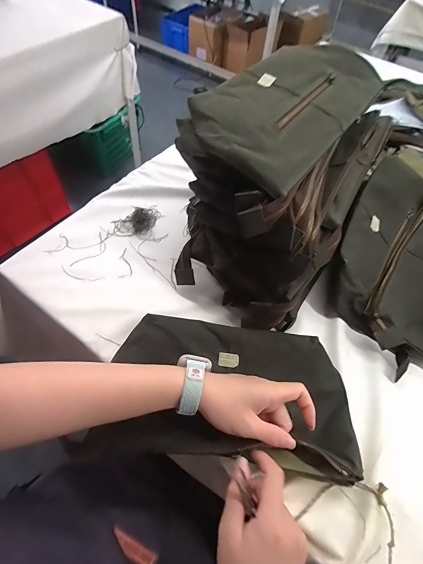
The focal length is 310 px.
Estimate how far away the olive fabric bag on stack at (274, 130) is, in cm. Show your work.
Edge pixels: (349, 48), (234, 169)
Real size ≈ 22.6 cm
Size in pixels = √((349 - 234)² + (169 - 48)²) = 167 px
Depth = focal length × real size / size in pixels = 310 × 22.6 / 167 = 42.0 cm
